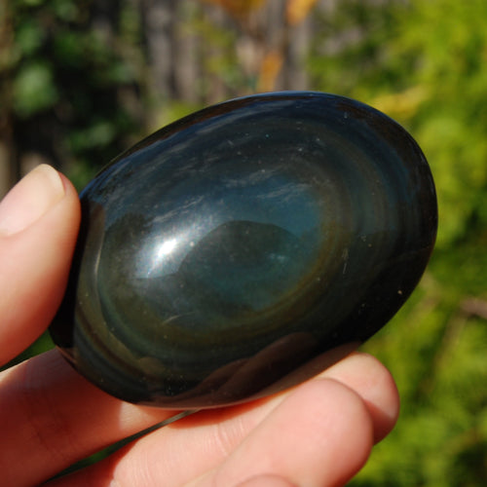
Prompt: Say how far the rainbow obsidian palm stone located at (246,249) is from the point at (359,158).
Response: 25 mm.

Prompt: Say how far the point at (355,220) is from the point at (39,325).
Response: 57 mm.

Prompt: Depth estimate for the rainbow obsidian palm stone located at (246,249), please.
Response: 150 mm.

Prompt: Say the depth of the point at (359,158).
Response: 156 mm.

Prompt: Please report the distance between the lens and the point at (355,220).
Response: 153 mm.

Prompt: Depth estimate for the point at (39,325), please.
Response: 160 mm.

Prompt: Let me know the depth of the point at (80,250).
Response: 158 mm.

